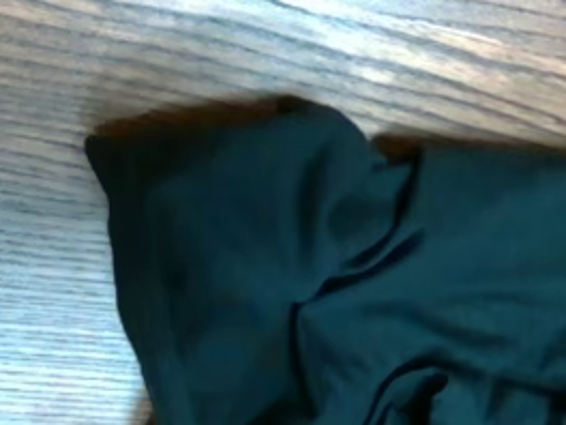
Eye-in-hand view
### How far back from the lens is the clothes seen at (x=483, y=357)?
The depth is 11.0 in.

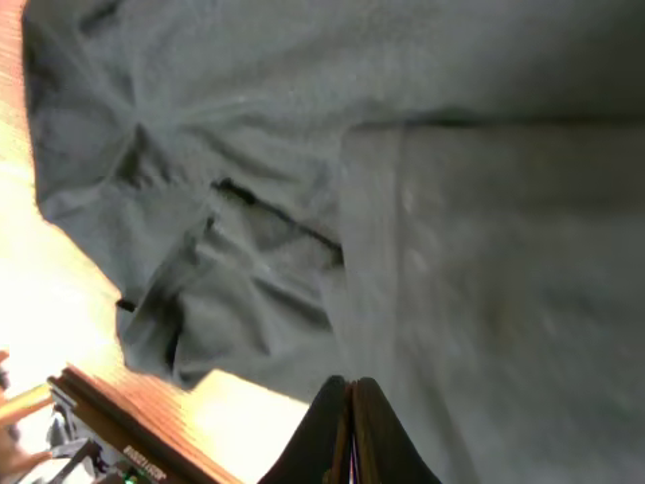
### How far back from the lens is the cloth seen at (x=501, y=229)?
The depth is 5.8 in.

